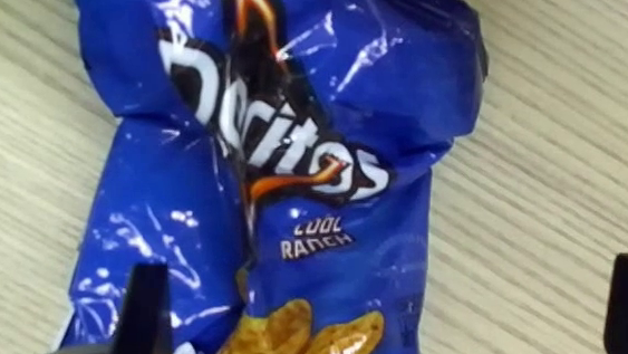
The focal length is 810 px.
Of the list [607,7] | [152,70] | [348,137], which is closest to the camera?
[152,70]

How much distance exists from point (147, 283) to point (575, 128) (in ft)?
0.510

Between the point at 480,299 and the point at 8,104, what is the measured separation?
0.154m

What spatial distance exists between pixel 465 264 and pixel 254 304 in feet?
0.299

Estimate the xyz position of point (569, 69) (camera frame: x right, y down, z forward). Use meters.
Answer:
(0.074, -0.031, 0.247)

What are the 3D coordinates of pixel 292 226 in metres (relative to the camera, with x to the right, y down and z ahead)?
(-0.006, 0.013, 0.209)

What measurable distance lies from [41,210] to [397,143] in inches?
4.18

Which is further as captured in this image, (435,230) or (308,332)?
(435,230)

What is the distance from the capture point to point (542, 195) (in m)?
0.253

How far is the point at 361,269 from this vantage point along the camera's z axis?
20.9 centimetres

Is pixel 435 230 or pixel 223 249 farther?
pixel 435 230

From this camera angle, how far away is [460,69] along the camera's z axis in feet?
0.671

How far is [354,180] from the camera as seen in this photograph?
207mm

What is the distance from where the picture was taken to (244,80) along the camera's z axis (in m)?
0.181

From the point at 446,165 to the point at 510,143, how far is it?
2.0 centimetres

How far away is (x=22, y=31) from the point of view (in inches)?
8.98

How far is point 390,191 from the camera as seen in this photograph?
0.729 feet

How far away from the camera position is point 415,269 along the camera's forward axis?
0.221 m

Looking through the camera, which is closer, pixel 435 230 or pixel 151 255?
pixel 151 255

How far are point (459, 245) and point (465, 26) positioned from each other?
0.076 meters

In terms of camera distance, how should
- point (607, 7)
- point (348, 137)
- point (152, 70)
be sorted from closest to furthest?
point (152, 70)
point (348, 137)
point (607, 7)

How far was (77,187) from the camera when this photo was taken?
0.775 ft

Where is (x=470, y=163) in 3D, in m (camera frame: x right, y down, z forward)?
(0.046, -0.004, 0.249)
